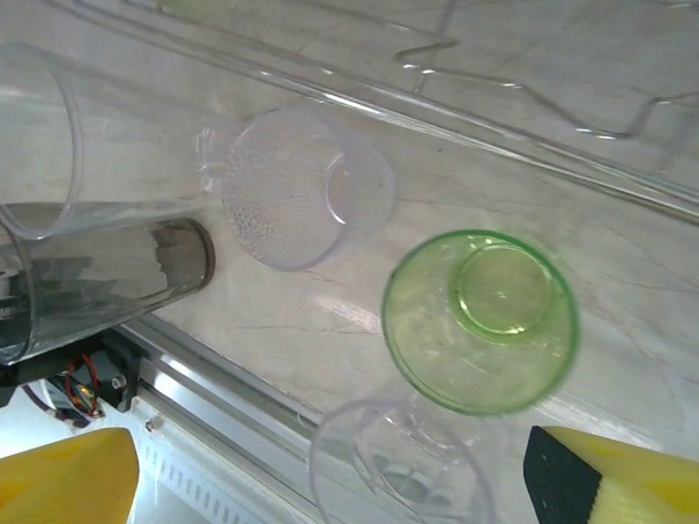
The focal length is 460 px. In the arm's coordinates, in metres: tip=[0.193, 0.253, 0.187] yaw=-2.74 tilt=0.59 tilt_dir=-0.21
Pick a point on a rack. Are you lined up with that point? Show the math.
Rack: pixel (581, 91)
Going straight down, the gripper lands at: (487, 304)
Gap right in the image ≈ 0.040 m
Gap up in the image ≈ 0.104 m
Image right, in the arm's axes = (cos(yaw), sin(yaw)) = (cos(-2.74), sin(-2.74)) = (-0.920, -0.391)
Image up, in the arm's axes = (-sin(yaw), cos(yaw)) = (0.391, -0.920)
Move = gap right * image right + gap up * image up = 0.040 * (-0.920, -0.391) + 0.104 * (0.391, -0.920) = (0.004, -0.111) m
New position = tip + move = (0.193, 0.253) + (0.004, -0.111) = (0.197, 0.142) m
Distance to move = sqrt(0.004^2 + (-0.111)^2) = 0.111 m
Lined up (within 0.02 m)? 0.111 >= 0.02, so no
